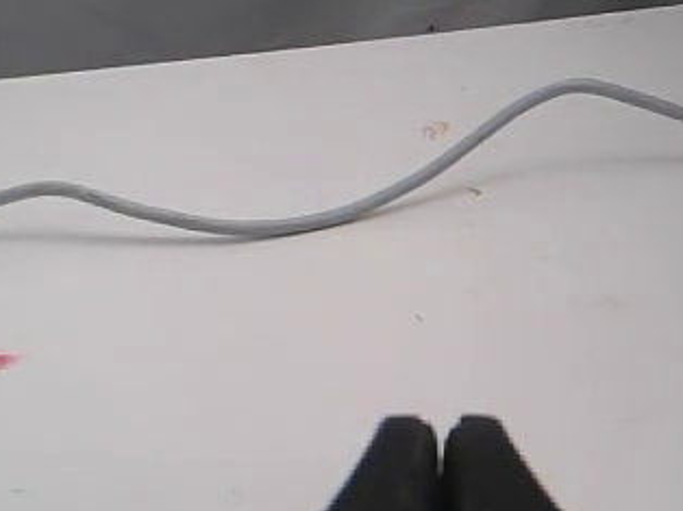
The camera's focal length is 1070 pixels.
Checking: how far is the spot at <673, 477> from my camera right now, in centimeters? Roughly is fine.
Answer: 35
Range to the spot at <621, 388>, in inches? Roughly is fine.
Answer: 15
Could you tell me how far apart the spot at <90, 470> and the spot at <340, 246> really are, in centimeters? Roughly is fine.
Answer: 16
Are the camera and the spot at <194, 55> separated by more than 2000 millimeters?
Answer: No
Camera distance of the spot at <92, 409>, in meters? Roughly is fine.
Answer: 0.42
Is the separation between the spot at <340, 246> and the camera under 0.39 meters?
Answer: No
